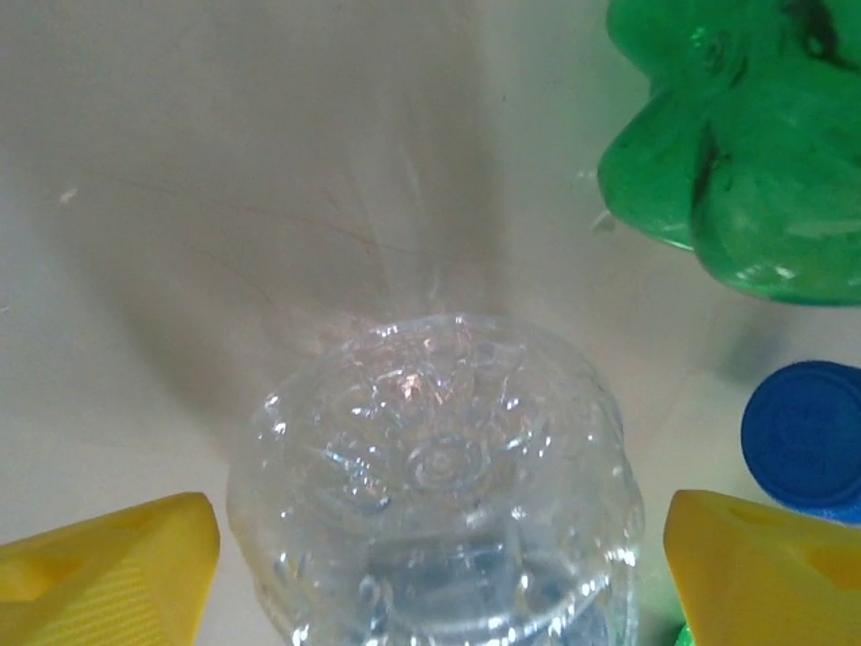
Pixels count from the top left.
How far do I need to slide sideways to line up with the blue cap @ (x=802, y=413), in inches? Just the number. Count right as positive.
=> 3.0
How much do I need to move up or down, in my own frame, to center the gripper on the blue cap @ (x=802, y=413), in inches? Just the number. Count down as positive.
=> -0.3
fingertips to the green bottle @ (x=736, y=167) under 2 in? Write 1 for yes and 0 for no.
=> 0
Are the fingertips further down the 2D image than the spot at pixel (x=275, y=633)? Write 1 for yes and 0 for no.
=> 0
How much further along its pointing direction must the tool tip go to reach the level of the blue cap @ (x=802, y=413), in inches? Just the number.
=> 0.8
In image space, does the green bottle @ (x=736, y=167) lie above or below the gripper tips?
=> above
